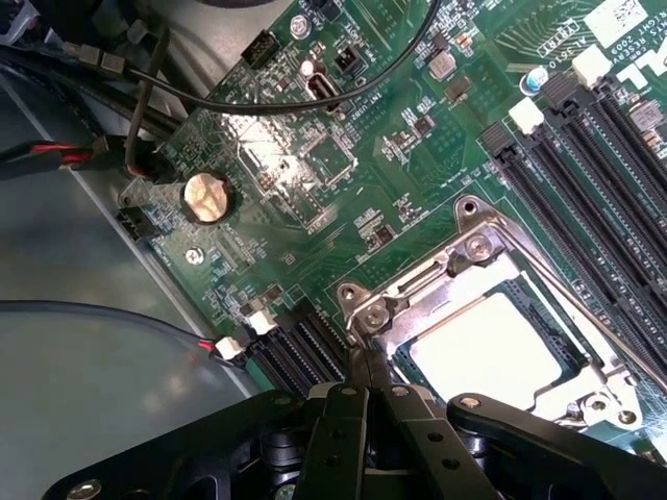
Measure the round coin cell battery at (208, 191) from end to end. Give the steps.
Actual size ≈ 2.2 cm
Opposite edges: (202, 223), (212, 172)
Size in the image = √((212 − 202)² + (223 − 172)²) = 52 px
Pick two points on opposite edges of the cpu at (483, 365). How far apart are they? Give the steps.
Actual size ≈ 4.2 cm
Opposite edges: (441, 396), (534, 330)
Size in the image = √((534 − 441)² + (396 − 330)²) = 114 px
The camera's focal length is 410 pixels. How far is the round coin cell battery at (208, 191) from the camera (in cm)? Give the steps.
Distance from the camera = focal length × actual size ÷ size in the image = 410 × 2.2 ÷ 52 = 17.3 cm
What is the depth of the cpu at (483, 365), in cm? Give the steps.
Distance from the camera = focal length × actual size ÷ size in the image = 410 × 4.2 ÷ 114 = 15.1 cm
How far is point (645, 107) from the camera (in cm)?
12.5
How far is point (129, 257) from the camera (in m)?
0.178
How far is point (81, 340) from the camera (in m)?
0.139
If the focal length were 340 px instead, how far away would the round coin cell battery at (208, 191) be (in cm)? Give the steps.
Distance from the camera = focal length × actual size ÷ size in the image = 340 × 2.2 ÷ 52 = 14.4 cm
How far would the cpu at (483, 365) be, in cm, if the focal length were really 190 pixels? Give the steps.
Distance from the camera = focal length × actual size ÷ size in the image = 190 × 4.2 ÷ 114 = 7.0 cm
